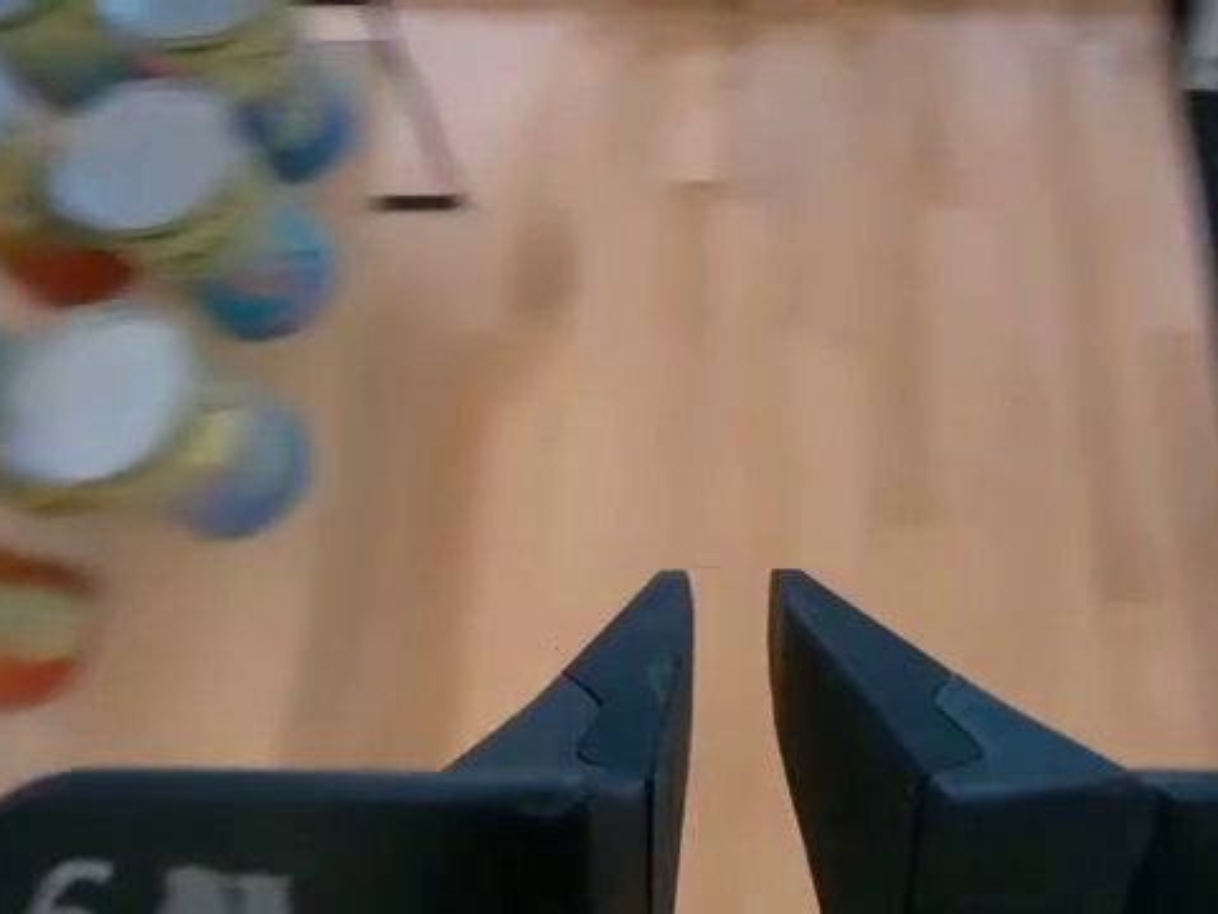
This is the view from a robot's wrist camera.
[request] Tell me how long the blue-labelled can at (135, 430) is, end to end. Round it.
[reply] Best guess, 12 cm.
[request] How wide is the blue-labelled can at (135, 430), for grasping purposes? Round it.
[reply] It's about 7 cm across.
